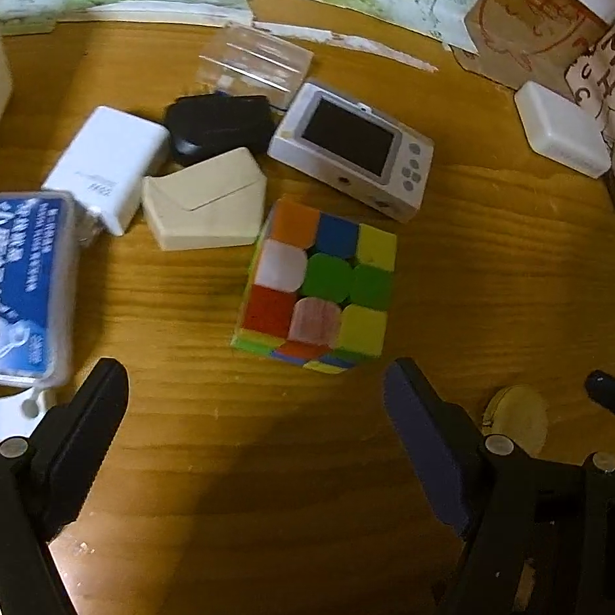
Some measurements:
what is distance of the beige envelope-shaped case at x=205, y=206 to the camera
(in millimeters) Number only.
188
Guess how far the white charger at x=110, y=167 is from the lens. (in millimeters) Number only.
185
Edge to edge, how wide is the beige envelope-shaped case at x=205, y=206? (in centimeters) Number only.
5.8
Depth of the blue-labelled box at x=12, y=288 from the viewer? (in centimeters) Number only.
15.2
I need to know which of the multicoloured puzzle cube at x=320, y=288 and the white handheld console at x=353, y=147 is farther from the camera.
white handheld console
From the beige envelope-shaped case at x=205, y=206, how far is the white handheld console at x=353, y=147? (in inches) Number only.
3.5
